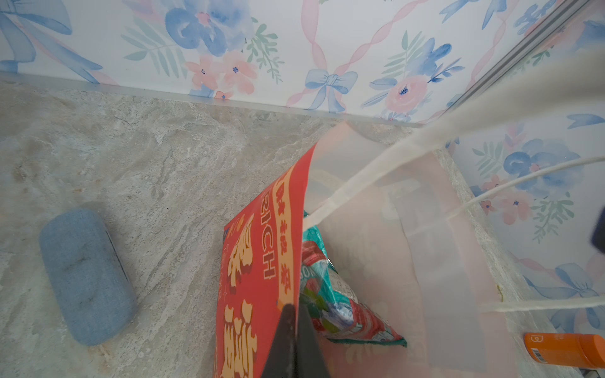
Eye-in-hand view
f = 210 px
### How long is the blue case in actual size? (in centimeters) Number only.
15.8

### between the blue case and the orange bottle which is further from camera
orange bottle

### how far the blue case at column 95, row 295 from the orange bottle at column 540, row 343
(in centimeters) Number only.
79.6

